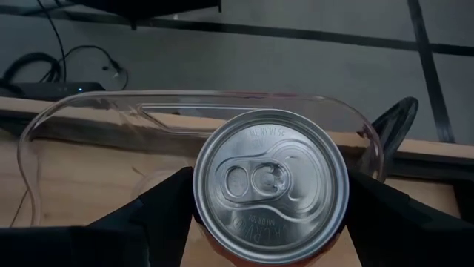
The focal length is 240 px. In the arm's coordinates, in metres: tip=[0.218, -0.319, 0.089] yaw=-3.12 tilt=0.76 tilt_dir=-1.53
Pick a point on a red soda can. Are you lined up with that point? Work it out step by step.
Red soda can: pixel (270, 182)
Where the gripper would land if lowered straight down: (262, 176)
Offset right in the image ≈ 0.001 m
Offset up in the image ≈ -0.007 m
Image right, in the arm's axes = (cos(yaw), sin(yaw)) = (cos(-3.12), sin(-3.12)) = (-1.000, -0.022)
Image up, in the arm's axes = (-sin(yaw), cos(yaw)) = (0.022, -1.000)
Move = offset right * image right + offset up * image up = 0.001 * (-1.000, -0.022) + (-0.007) * (0.022, -1.000) = (-0.001, 0.007) m
New position = tip + move = (0.218, -0.319) + (-0.001, 0.007) = (0.217, -0.312) m
Distance to move = sqrt((-0.001)^2 + 0.007^2) = 0.007 m
Lined up (within 0.02 m)? 0.007 < 0.02, so yes
